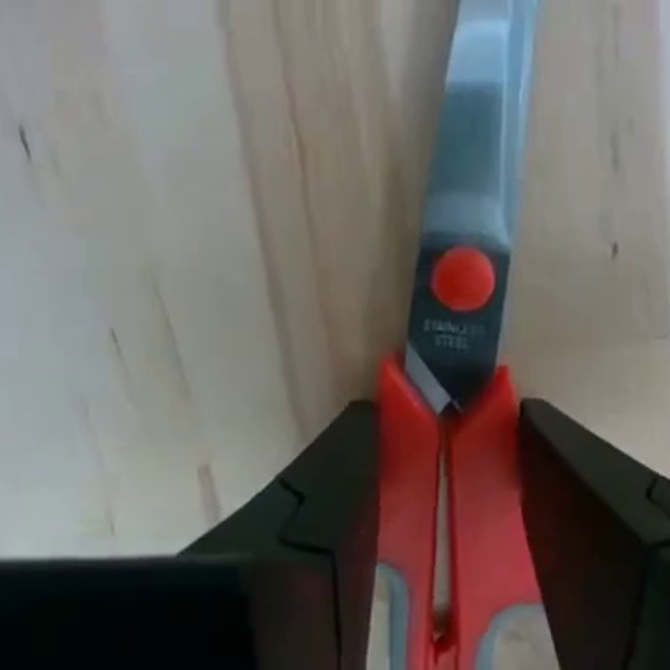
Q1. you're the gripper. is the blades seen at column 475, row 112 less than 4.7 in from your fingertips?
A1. yes

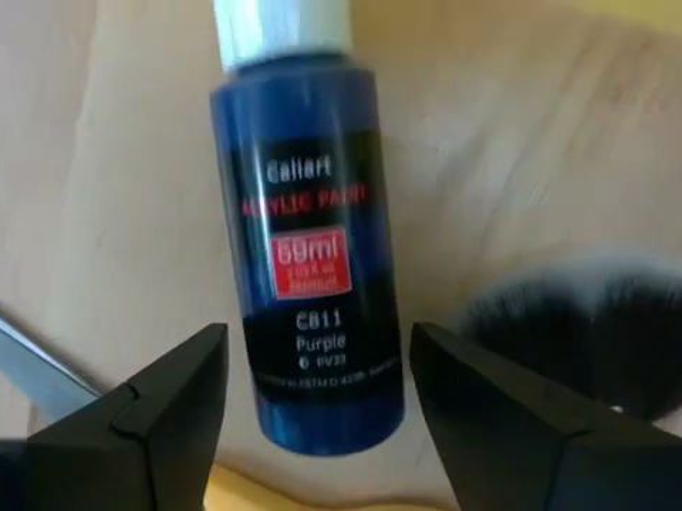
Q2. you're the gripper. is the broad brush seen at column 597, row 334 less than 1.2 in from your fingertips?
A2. no

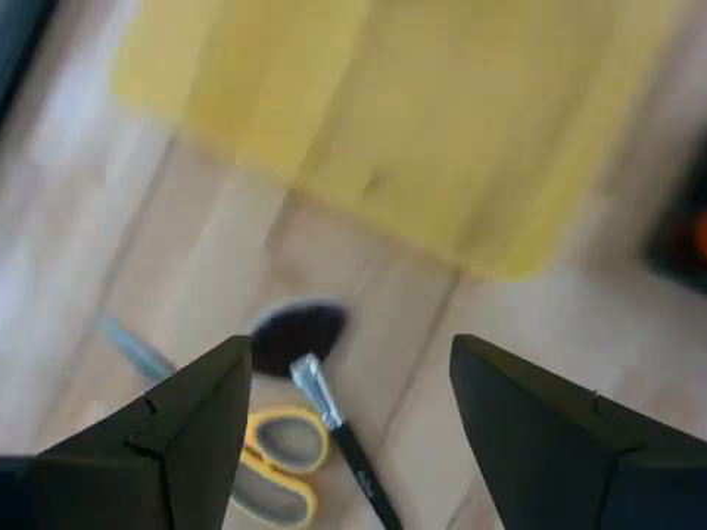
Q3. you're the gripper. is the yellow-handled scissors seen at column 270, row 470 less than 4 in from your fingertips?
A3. no

